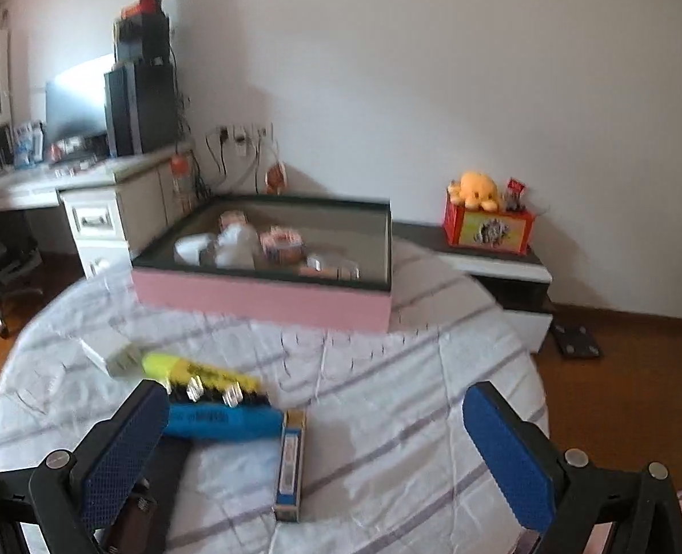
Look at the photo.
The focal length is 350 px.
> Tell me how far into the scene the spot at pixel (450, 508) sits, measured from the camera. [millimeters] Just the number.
181
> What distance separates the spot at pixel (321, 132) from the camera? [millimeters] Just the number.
1334
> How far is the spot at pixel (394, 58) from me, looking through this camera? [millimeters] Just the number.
1158
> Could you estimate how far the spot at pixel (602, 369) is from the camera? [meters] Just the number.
1.240
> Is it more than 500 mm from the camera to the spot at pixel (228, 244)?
nope
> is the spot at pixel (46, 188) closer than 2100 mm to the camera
yep
